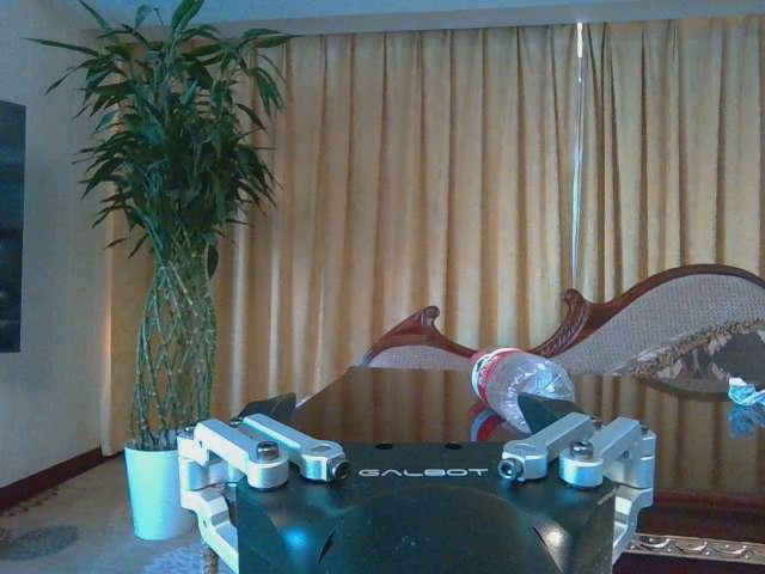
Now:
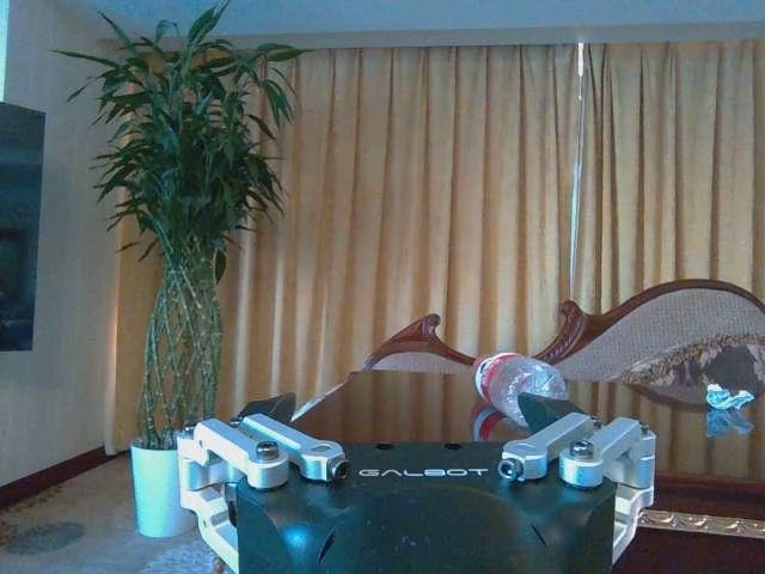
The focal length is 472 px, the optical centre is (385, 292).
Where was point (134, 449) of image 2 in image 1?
[128, 450]
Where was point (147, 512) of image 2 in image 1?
[143, 514]
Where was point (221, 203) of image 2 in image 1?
[211, 196]
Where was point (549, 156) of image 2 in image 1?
[548, 140]
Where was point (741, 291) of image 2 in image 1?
[750, 275]
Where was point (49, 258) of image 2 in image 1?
[37, 257]
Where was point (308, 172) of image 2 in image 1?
[302, 163]
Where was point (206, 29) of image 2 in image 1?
[189, 14]
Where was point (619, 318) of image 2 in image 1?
[624, 306]
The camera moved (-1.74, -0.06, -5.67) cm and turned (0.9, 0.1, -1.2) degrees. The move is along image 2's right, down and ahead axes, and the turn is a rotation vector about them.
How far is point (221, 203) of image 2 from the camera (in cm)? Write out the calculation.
In image 1: (211, 196)
Lens distortion: small
With the camera's turn undone = (211, 196) rotated by (-0.9, -0.1, 1.2) degrees = (213, 200)
Shift in x = 213 − 221 = -8 px, too small to triangulate
Depth by eye ≈ 191.2 cm
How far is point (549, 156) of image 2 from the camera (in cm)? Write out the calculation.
In image 1: (548, 140)
Lens distortion: small
With the camera's turn undone = (548, 140) rotated by (-0.9, -0.1, 1.2) degrees = (549, 152)
Shift in y = 152 − 156 = -4 px, too small to triangulate
Depth by eye ≈ 244.5 cm
